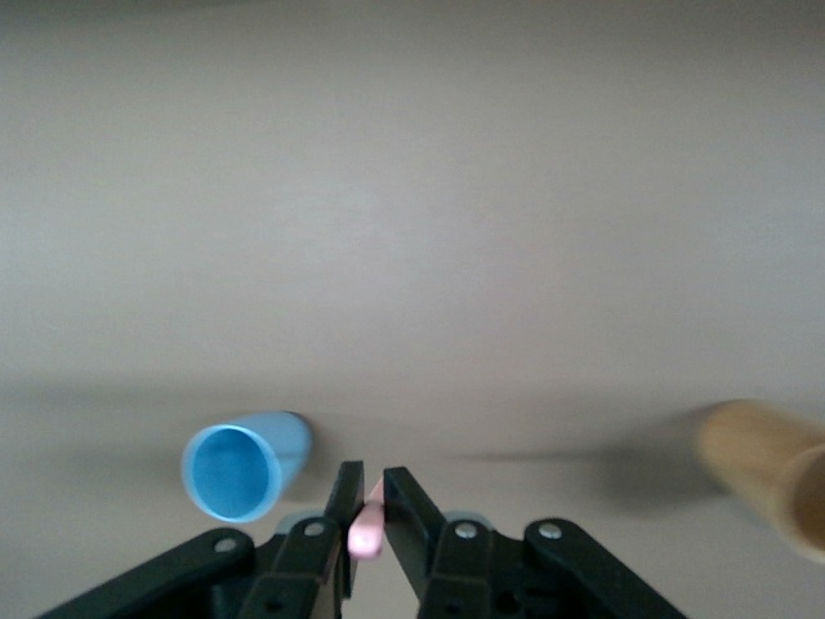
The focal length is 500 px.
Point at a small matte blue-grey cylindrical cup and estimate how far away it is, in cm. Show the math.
Location: (241, 463)
Edges: (186, 487), (310, 448)
Size in pixels = sqrt((310 - 186)^2 + (487 - 448)^2) = 130 px
True size: about 11.4 cm
Depth = focal length * true size / size in pixels = 500 * 11.4 / 130 = 43.8 cm
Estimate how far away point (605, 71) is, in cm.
43.5
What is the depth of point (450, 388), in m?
0.47
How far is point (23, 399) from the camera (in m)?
0.54
